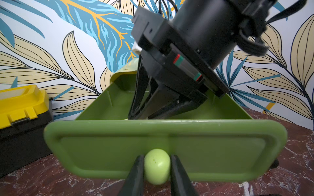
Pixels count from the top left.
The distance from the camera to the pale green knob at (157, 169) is 7.9 centimeters.
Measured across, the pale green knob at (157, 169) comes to 1.9 centimeters.
